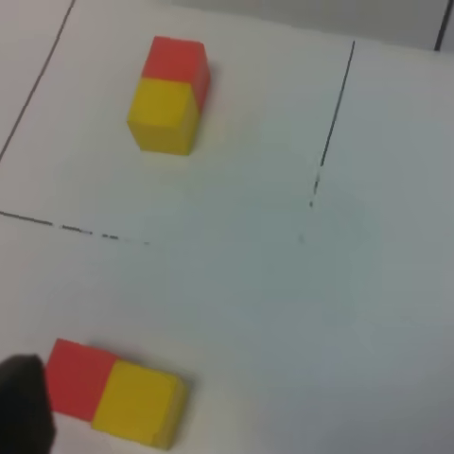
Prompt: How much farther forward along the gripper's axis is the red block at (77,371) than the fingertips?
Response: The red block at (77,371) is 0.204 m ahead.

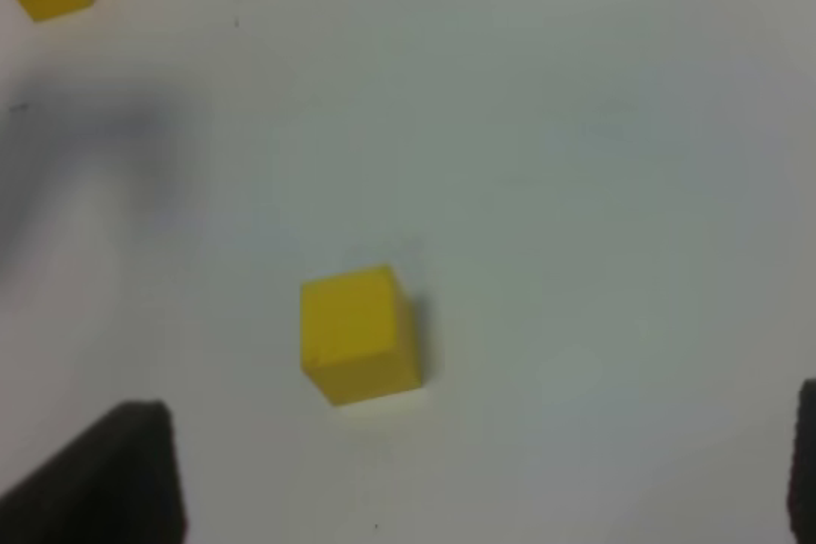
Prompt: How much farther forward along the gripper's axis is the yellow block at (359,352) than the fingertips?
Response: The yellow block at (359,352) is 0.223 m ahead.

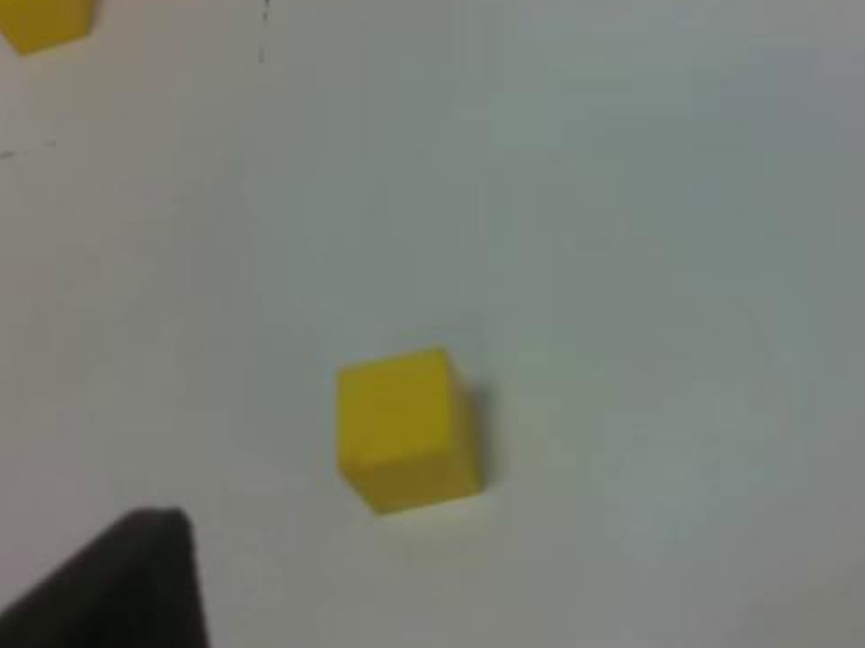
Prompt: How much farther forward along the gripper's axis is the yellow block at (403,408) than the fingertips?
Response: The yellow block at (403,408) is 0.237 m ahead.

